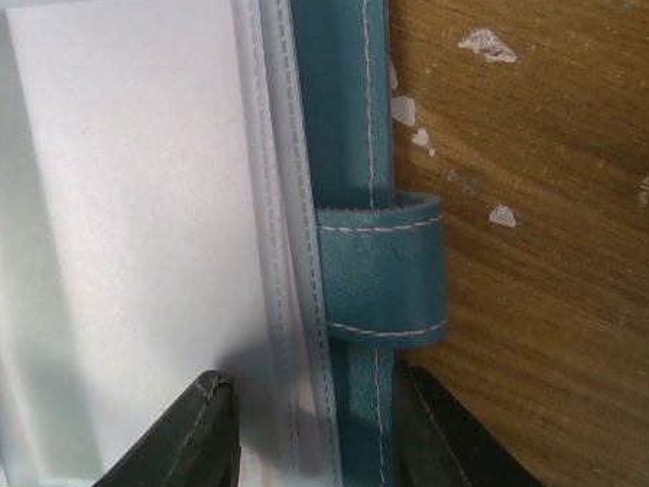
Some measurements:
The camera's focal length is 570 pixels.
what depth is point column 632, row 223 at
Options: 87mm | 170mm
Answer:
87mm
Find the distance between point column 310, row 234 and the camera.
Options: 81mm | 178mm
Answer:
81mm
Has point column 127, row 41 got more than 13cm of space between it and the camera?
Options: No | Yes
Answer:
No
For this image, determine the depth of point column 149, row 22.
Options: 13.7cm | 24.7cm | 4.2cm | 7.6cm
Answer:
7.6cm
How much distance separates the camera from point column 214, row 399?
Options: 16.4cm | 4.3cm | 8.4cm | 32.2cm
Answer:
8.4cm
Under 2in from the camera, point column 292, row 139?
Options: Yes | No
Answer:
No
